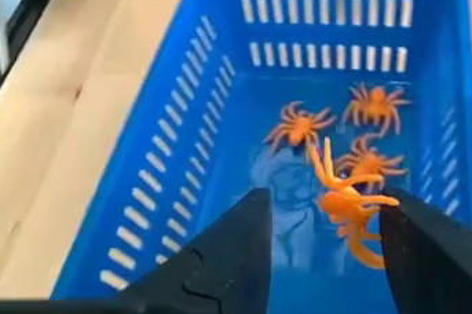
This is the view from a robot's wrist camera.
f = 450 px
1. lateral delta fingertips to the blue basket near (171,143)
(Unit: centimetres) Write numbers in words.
left six centimetres
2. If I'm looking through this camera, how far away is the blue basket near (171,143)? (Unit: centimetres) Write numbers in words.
seventeen centimetres
